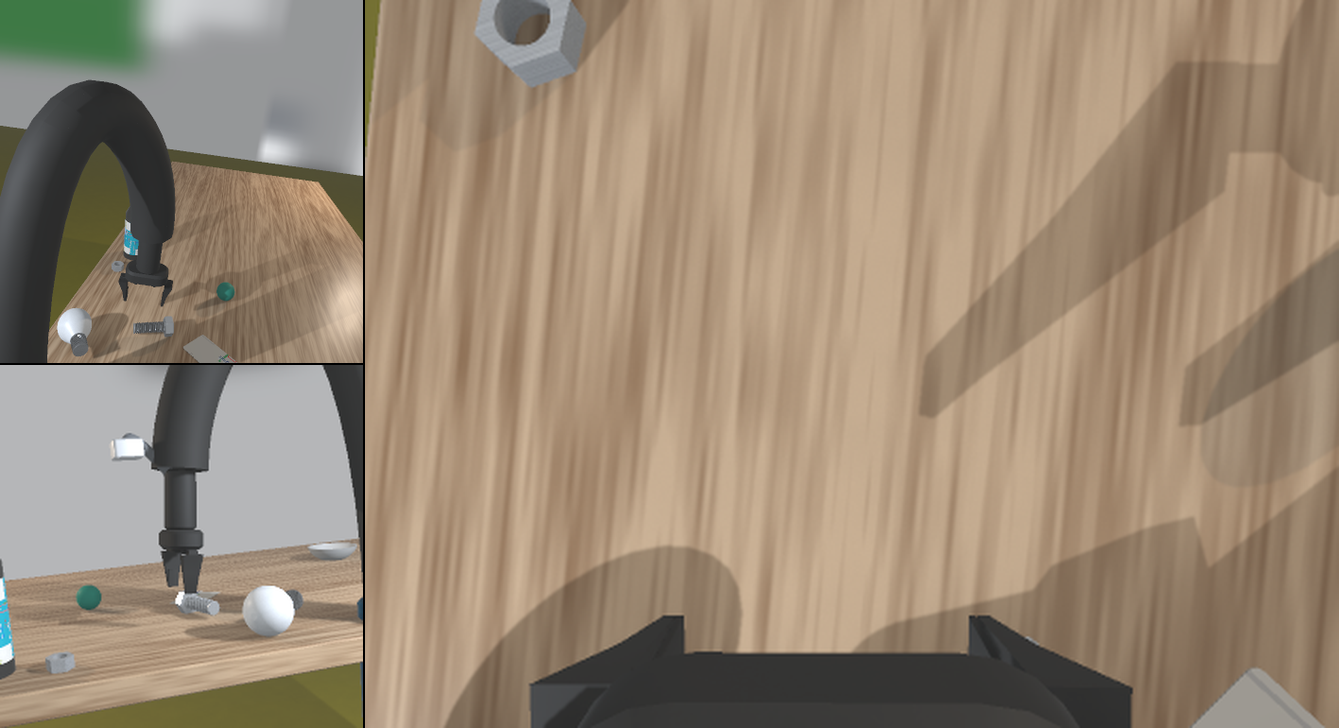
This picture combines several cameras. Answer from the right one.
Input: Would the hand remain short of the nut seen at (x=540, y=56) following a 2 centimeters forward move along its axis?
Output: Yes
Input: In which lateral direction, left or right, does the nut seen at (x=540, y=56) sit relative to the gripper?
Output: Left
